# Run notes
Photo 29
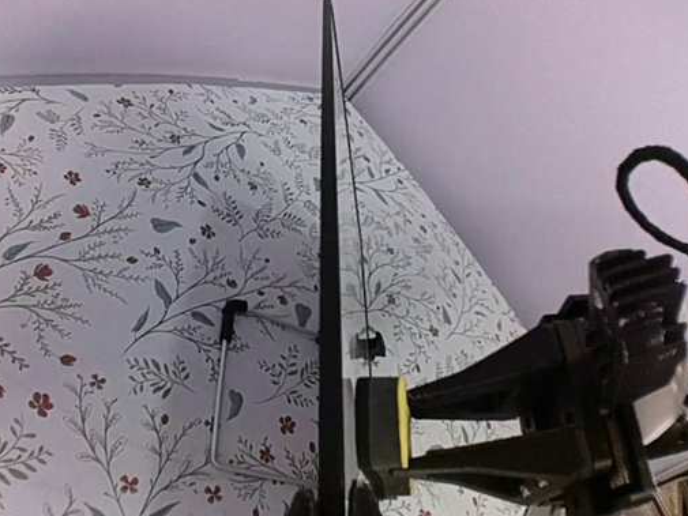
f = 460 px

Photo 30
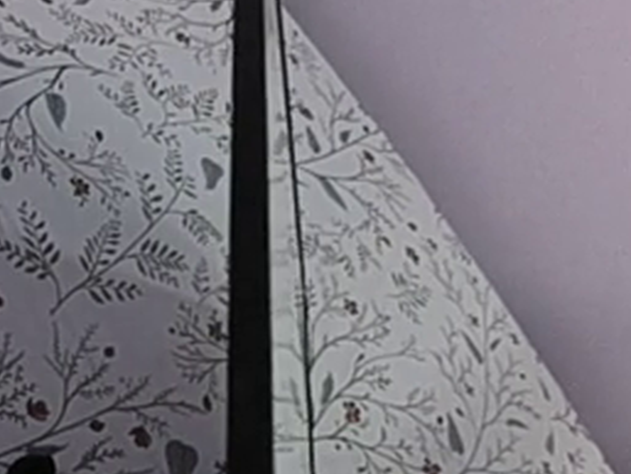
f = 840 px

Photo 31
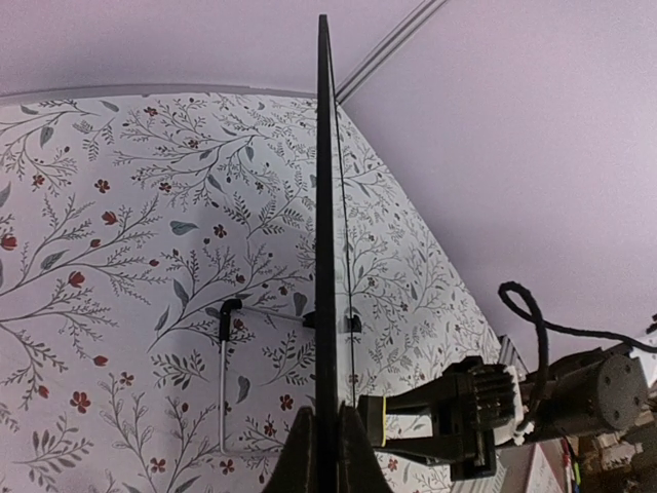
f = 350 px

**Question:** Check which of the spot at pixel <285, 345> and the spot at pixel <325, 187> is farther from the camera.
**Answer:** spot at pixel <285, 345>

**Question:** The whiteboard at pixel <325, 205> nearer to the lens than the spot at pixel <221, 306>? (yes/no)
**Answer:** yes

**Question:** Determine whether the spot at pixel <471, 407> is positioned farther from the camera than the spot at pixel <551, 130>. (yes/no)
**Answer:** no

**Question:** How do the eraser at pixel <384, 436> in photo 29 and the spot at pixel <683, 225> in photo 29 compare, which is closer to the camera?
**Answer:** eraser at pixel <384, 436> in photo 29

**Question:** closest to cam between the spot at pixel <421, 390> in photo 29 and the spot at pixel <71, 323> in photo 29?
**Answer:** spot at pixel <421, 390> in photo 29

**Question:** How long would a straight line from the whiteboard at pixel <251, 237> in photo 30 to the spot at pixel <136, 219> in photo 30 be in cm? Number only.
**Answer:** 37

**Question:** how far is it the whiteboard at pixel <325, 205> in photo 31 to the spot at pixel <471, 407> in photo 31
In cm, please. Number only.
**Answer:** 20

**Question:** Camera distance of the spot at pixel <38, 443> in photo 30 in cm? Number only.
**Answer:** 35

